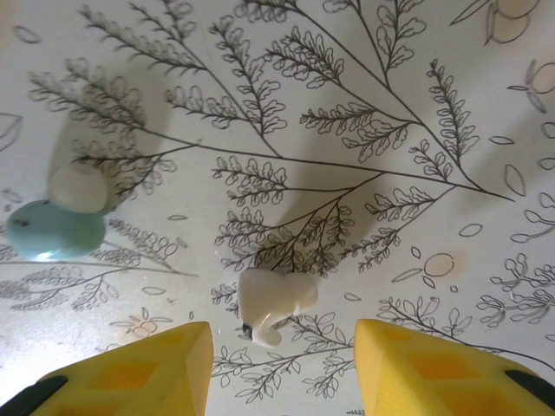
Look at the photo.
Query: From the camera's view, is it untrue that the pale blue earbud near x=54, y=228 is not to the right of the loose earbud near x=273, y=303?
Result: no
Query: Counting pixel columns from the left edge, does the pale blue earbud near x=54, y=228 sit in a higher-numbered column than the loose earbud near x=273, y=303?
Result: no
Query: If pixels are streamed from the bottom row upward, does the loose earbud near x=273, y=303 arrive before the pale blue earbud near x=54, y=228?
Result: yes
